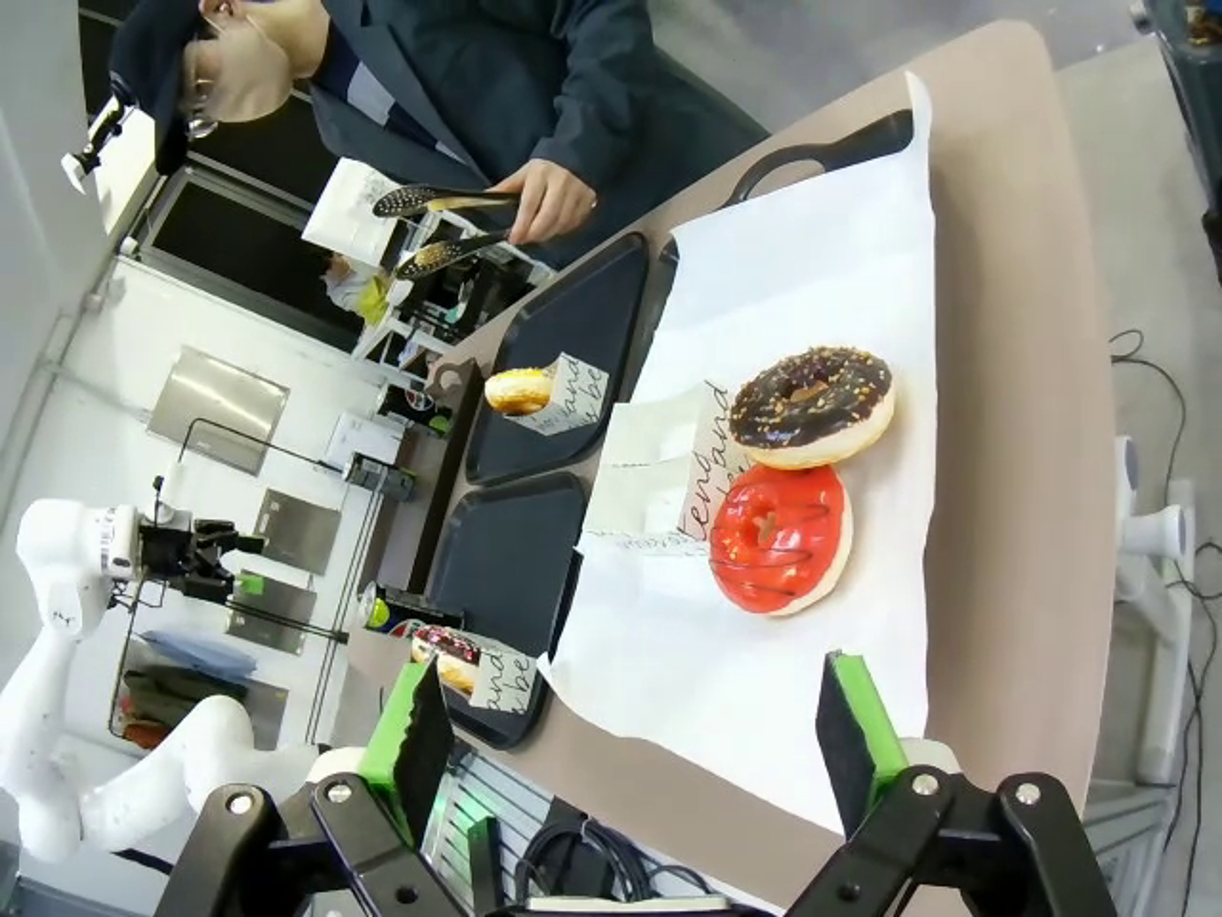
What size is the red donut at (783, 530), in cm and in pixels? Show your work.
Actual span ≈ 8.0 cm
Opposite edges: (779, 470), (779, 616)
Span in the image = 616 - 470 = 146 px
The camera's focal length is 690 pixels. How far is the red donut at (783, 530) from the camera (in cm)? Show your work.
Depth = focal length * actual span / span in the image = 690 * 8.0 / 146 = 37.8 cm
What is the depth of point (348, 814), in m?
0.085
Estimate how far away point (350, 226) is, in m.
2.925
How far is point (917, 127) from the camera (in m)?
0.366
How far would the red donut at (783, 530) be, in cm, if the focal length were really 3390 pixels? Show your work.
Depth = focal length * actual span / span in the image = 3390 * 8.0 / 146 = 185.8 cm
